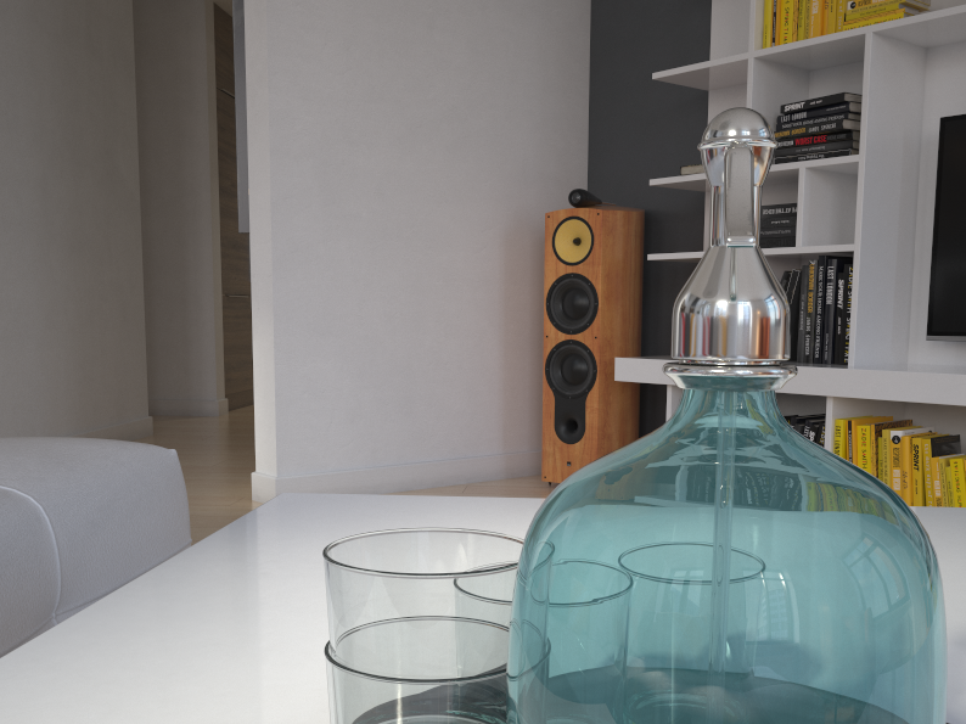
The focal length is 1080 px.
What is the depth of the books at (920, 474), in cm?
303.4
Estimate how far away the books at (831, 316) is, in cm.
334.3
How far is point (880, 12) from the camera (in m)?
3.111
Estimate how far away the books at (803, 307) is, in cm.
338.9
